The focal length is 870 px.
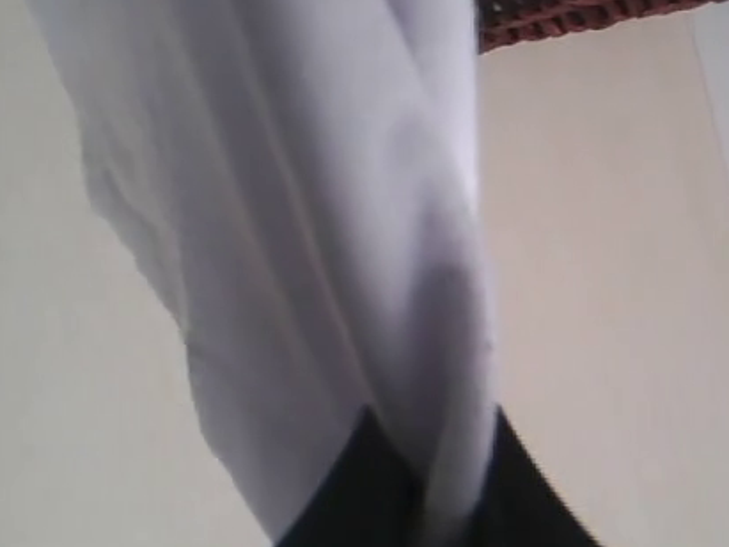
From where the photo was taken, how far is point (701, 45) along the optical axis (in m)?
0.56

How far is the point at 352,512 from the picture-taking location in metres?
0.09

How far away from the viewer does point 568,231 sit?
1.671 feet

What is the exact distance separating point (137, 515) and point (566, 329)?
0.26m

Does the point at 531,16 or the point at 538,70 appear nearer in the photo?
the point at 531,16

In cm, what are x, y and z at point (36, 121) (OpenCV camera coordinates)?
(-12.8, -6.0, 35.4)

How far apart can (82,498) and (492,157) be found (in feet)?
0.86

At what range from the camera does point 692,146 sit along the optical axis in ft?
1.87

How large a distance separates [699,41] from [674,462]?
0.28 meters

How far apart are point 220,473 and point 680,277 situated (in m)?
0.33

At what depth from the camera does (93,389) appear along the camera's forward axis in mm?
367

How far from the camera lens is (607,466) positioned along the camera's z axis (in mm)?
522

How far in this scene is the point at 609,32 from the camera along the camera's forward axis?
530mm

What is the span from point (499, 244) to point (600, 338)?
9.6cm

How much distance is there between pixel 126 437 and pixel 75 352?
0.137 ft

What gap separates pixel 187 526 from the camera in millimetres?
387

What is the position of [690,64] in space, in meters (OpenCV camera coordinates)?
(0.219, -0.140, 0.570)

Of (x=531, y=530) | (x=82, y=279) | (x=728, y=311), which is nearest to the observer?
(x=531, y=530)

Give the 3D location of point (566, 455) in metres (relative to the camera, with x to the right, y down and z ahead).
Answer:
(0.117, 0.105, 0.505)

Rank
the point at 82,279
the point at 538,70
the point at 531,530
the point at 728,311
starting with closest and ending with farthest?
the point at 531,530 < the point at 82,279 < the point at 538,70 < the point at 728,311

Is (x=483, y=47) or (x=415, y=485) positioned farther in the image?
(x=483, y=47)

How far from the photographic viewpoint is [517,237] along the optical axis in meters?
0.49
